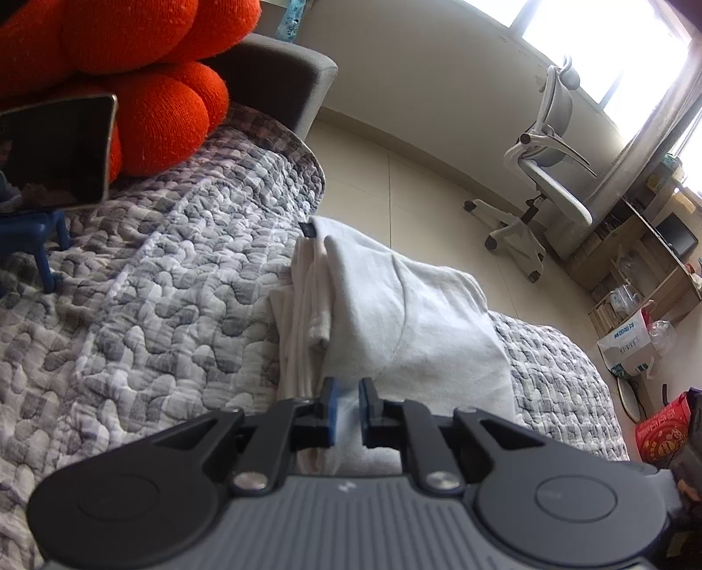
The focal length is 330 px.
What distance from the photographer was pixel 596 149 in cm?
151.3

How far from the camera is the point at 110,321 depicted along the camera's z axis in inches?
6.39

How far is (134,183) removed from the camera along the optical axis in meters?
0.259

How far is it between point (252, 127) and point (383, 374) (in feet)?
1.387

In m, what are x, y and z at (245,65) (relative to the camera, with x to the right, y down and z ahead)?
(-0.147, -0.354, 0.362)

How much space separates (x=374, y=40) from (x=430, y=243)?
1.247 meters

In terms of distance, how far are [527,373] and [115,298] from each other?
37.3 cm

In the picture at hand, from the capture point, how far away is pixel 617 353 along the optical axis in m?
1.316

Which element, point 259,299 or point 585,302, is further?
point 585,302

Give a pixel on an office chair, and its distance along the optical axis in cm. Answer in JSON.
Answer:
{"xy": [544, 176], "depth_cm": 132.0}

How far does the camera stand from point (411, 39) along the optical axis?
1339mm

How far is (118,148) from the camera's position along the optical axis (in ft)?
0.690

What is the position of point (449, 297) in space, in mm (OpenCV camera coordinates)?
(82, -9, 252)

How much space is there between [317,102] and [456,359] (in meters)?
0.471

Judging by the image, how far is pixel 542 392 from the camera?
29.6 cm

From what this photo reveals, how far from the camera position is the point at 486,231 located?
1.640 meters

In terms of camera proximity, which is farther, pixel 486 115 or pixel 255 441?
pixel 486 115

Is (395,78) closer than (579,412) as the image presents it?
No
